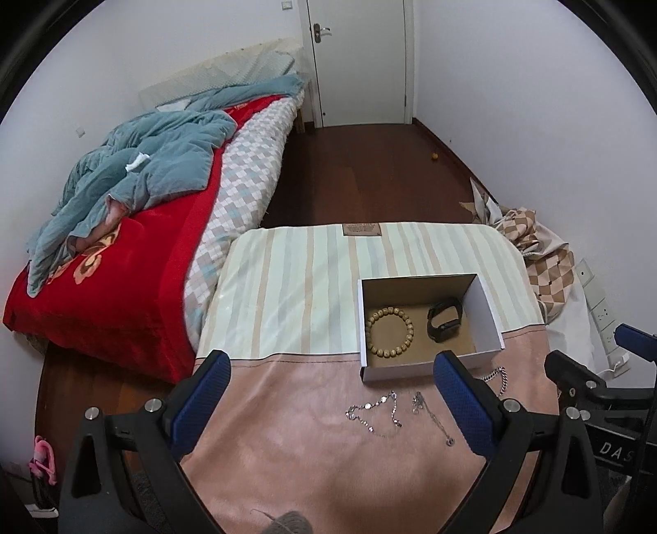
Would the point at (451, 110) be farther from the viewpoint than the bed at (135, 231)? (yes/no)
yes
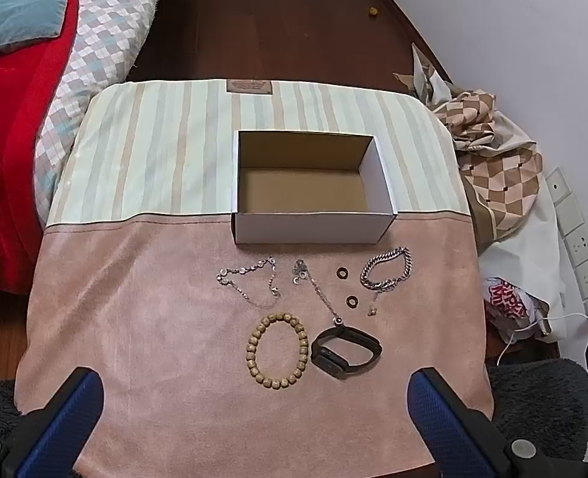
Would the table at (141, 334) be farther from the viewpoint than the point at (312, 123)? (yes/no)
no
